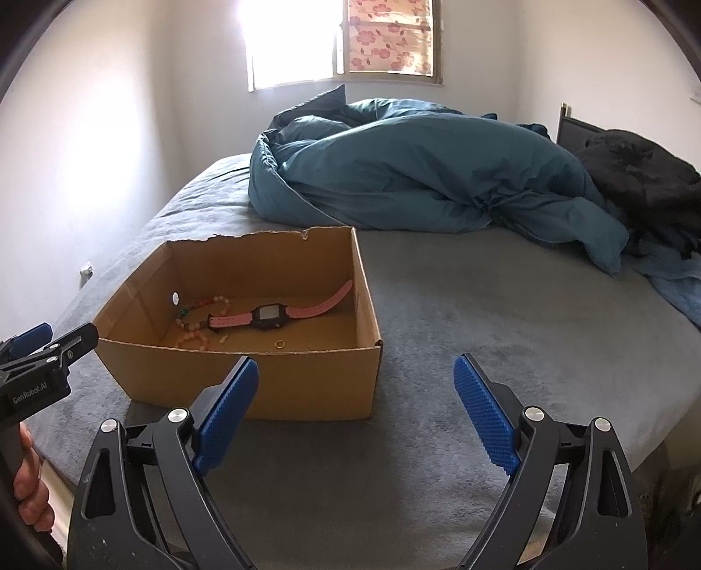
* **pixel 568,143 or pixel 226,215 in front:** Pixel 226,215.
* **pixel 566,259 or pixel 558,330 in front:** Pixel 558,330.
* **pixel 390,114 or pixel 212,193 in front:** Pixel 390,114.
